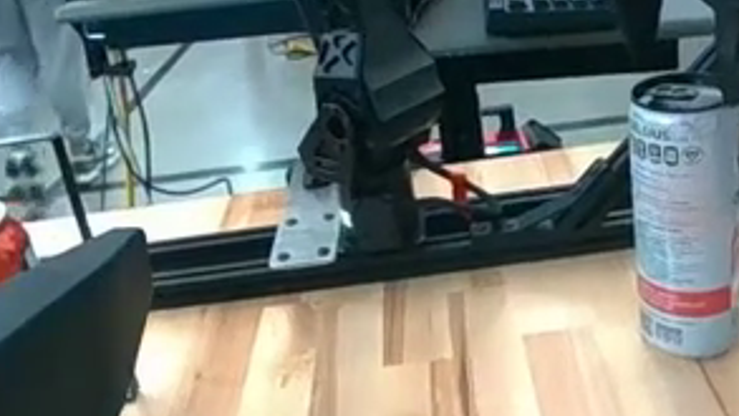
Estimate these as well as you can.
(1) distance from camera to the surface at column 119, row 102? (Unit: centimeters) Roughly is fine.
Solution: 114 cm
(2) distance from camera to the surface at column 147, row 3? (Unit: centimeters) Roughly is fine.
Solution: 96 cm
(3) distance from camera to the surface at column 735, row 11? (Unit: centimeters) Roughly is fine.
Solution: 34 cm
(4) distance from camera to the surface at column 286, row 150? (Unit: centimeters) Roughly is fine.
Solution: 298 cm
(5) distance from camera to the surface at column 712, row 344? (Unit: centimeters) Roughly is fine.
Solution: 47 cm
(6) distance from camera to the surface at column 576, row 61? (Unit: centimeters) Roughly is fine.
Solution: 86 cm
